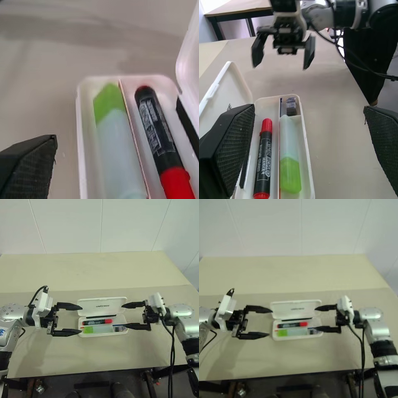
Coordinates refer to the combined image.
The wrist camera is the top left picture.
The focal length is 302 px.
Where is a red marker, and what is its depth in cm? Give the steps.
Position in the image: (163, 149)
Edge pixels: (153, 159), (177, 151)
Size in the image = sqrt((177 - 153)**2 + (159 - 151)**2) = 25 px
Actual size ~ 1.8 cm
Distance = focal length * actual size / size in the image = 302 * 1.8 / 25 = 21.7 cm
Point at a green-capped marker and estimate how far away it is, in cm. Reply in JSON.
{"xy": [113, 148], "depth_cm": 20.9}
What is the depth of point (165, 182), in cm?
19.2
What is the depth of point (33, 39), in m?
0.358
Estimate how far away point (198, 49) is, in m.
0.234
